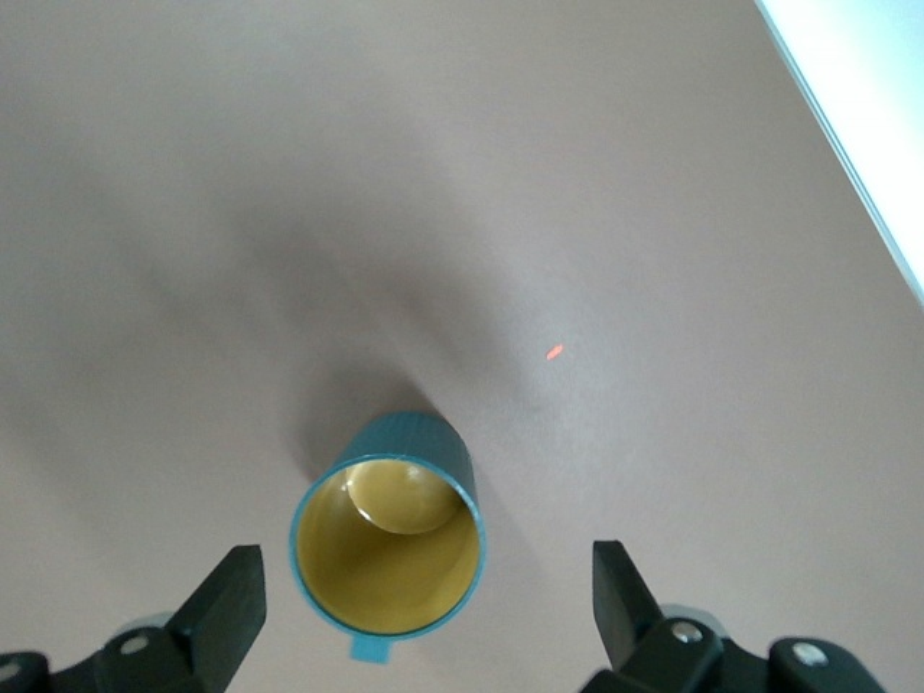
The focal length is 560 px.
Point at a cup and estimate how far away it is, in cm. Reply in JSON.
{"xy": [386, 537], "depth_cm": 31.8}
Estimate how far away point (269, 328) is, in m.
0.312
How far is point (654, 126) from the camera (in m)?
0.302
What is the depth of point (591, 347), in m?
0.315
